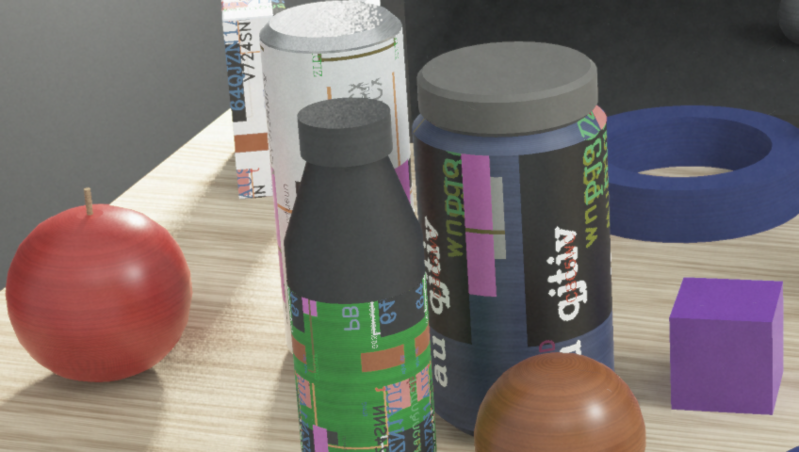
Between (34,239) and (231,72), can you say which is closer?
(34,239)

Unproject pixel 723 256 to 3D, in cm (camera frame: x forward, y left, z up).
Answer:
(100.5, -13.5, -1.3)

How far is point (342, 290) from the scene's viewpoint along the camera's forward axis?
0.772 metres

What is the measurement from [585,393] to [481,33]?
1.707 feet

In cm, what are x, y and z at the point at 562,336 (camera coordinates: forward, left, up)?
(84.1, -5.7, -3.9)

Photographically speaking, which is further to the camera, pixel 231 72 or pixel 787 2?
pixel 787 2

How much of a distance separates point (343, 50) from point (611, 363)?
148mm

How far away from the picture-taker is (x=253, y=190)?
109.9cm

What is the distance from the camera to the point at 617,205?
3.367ft

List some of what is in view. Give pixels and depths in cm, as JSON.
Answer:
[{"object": "cube", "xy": [726, 346], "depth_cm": 86.2}]

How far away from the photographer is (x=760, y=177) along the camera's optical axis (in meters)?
1.020

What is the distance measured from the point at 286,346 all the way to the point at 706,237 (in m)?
0.195

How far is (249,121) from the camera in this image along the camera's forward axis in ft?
3.566

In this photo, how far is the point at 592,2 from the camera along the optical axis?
4.306 feet

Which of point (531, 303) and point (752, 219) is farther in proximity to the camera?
point (752, 219)

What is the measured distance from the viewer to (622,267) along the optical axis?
1000 millimetres

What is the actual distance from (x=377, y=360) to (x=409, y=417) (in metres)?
0.026

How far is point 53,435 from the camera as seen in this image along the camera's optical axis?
0.888m
